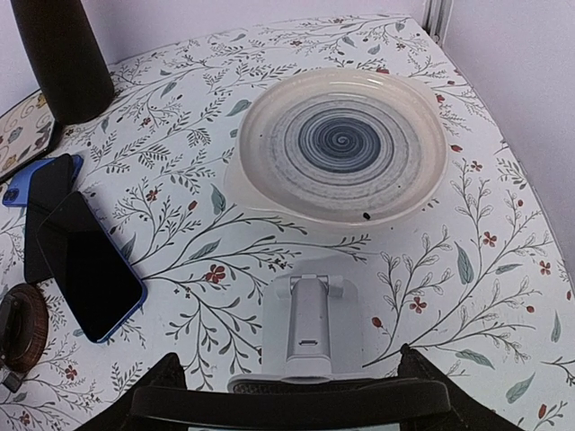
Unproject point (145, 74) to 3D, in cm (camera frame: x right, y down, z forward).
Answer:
(-20.9, -20.4, 38.2)

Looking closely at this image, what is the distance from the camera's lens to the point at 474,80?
0.358m

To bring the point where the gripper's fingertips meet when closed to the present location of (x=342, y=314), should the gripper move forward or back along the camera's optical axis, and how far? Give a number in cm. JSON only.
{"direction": "forward", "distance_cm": 10.8}

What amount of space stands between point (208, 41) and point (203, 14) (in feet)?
0.150

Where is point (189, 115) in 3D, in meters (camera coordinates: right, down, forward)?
(-0.111, -0.110, 0.319)

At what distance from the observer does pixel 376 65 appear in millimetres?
333

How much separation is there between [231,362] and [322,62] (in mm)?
336

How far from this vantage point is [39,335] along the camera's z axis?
0.665 ft

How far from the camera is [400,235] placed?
0.745 feet

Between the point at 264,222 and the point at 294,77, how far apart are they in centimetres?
15.8

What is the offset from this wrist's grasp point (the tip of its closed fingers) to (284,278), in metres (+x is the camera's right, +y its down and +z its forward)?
(-0.004, -0.006, 0.124)

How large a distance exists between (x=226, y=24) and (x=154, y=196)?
0.309 m

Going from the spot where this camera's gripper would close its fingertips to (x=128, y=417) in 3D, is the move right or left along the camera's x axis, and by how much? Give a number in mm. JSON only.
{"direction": "left", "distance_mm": 40}

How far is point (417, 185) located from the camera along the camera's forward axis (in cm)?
23.3

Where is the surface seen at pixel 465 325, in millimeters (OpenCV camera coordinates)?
(129, 81, 187)

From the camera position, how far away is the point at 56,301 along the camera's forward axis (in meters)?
0.226

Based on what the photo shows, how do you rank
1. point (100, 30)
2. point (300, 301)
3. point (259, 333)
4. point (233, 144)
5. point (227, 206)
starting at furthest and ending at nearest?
point (100, 30) > point (233, 144) > point (227, 206) > point (259, 333) > point (300, 301)

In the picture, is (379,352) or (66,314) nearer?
(379,352)

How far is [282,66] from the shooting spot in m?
0.346

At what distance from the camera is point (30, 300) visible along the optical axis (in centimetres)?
21.8

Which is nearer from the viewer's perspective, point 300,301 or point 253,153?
point 300,301

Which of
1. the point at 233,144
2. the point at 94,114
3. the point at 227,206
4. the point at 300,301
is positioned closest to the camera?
the point at 300,301

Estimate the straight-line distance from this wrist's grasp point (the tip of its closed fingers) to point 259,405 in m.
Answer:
0.041

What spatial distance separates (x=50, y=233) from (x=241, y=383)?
10.34 inches

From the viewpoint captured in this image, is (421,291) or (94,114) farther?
(94,114)

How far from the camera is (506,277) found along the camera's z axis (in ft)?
0.650

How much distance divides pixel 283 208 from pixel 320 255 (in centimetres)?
4.5
